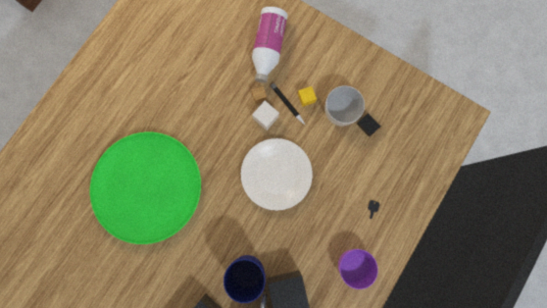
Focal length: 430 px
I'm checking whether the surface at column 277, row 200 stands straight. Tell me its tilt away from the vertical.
64°.

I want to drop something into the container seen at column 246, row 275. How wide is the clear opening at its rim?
7.6 cm.

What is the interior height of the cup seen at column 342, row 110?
5.5 cm.

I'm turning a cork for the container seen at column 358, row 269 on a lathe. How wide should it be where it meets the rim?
7.7 cm.

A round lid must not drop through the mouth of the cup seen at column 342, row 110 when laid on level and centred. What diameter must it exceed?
8.4 cm.

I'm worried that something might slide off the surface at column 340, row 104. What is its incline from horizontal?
0°.

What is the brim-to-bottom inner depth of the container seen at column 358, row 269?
5.5 cm.

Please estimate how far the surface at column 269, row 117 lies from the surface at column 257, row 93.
6.8 cm.

